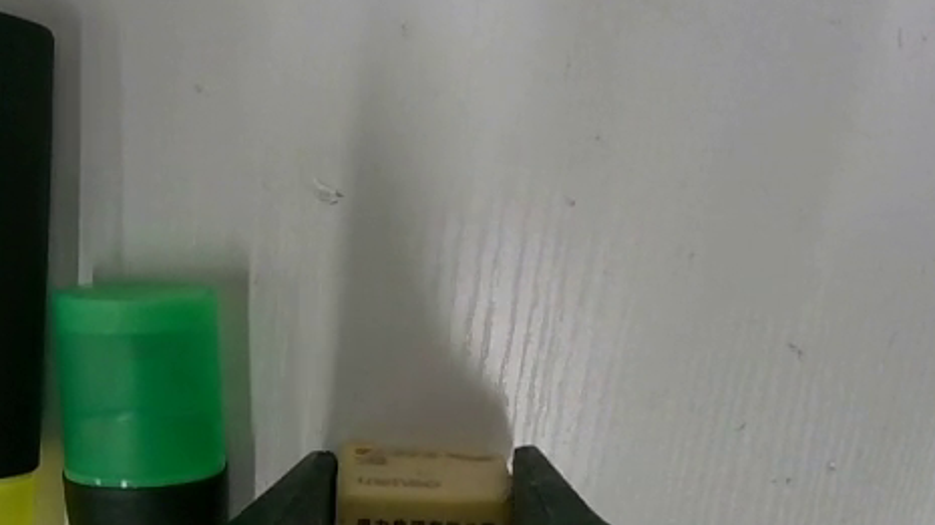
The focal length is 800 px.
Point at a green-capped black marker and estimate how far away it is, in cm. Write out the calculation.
Position in the image: (139, 369)
Edge pixels: (65, 443), (222, 433)
Size in the image = √((222 − 65)² + (443 − 433)²) = 157 px
True size ≈ 2.5 cm
Depth = focal length × true size ÷ size in the image = 800 × 2.5 ÷ 157 = 12.7 cm
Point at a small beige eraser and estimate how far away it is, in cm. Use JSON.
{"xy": [407, 503], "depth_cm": 13.4}
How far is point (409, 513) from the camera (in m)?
0.135
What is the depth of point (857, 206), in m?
0.159
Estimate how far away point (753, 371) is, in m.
0.164
